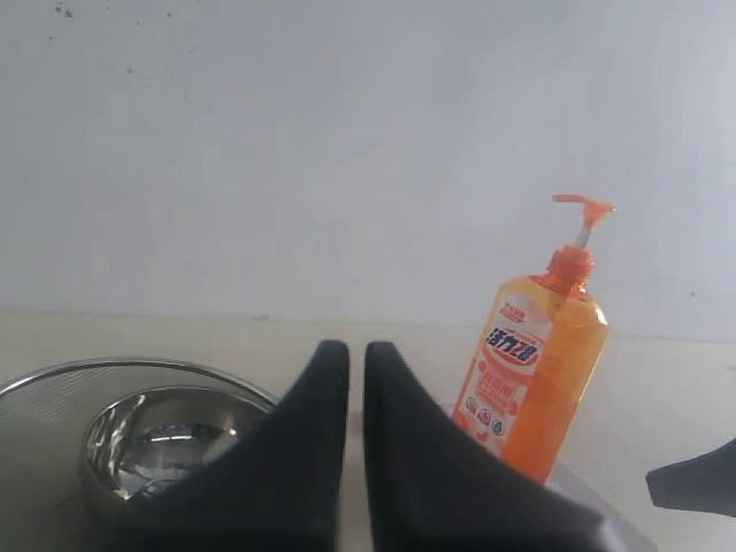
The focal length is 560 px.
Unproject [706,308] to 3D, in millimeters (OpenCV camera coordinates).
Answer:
(729, 125, 1226)

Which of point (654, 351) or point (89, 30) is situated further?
point (654, 351)

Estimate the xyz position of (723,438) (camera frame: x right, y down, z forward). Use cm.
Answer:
(52.1, 27.5, 83.3)

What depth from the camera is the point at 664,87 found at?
0.798 m

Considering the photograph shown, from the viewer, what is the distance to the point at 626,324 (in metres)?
1.153

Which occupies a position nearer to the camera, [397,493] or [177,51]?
[397,493]

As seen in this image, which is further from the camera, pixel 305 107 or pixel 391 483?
pixel 305 107

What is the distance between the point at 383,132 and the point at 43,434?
454mm

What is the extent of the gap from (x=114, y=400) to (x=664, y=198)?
0.869m

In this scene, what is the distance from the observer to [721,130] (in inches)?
35.24

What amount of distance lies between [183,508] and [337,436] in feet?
0.114

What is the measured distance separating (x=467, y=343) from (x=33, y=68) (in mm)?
649

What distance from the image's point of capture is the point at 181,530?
0.176 feet

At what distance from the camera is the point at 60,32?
1.600 ft

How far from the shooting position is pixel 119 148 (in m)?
0.556

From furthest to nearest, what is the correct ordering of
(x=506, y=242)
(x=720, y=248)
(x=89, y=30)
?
(x=720, y=248) → (x=506, y=242) → (x=89, y=30)

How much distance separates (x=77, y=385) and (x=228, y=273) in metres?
0.303

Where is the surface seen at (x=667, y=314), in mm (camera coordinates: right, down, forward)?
(621, 133, 1178)

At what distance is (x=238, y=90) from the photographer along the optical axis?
57.1 cm

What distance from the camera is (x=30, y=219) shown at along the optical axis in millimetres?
555

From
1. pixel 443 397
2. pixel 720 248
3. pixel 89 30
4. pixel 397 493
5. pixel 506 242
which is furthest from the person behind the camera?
pixel 720 248

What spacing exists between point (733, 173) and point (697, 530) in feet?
2.082

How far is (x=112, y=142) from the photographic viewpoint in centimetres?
54.9
